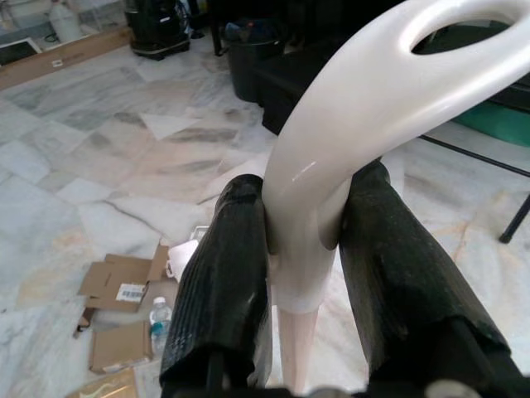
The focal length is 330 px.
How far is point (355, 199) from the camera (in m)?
0.07
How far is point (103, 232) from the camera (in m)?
1.00
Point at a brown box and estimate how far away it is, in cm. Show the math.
Location: (120, 347)
Edges: (91, 355), (149, 341)
Apparent size = √((149 - 91)² + (355 - 341)²) = 60 px
Actual size ≈ 12.7 cm
Depth = focal length · actual size / apparent size = 330 · 12.7 / 60 = 69.8 cm
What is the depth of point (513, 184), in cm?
105.3
